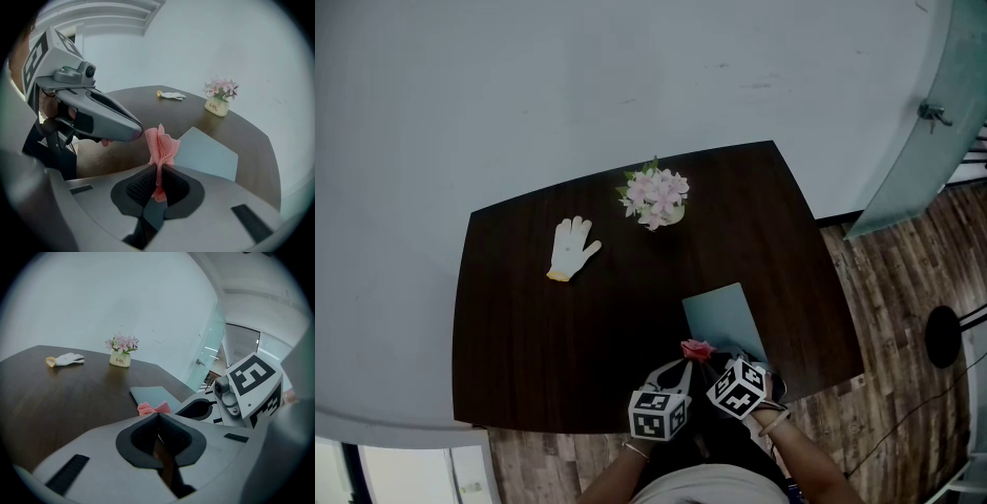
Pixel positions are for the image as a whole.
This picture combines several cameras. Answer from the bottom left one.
Question: Judging from the image, how far is the notebook at (153,397) from the spot at (227,380), in centimetres? Number only.
Answer: 21.9

Question: How long would a straight line from the spot at (129,408) to the spot at (138,362) be, in centimetres? Number only.
Answer: 55.4

Question: Which is the more faraway one, the spot at (177,326) or the notebook at (153,397)?
Answer: spot at (177,326)

Question: At what distance from the camera does the spot at (140,323) appear, in centimetres? Number only.
Answer: 59.0

Question: Tell me whether the spot at (129,408) is closer to the camera than the spot at (210,321). (yes/no)
Answer: Yes.

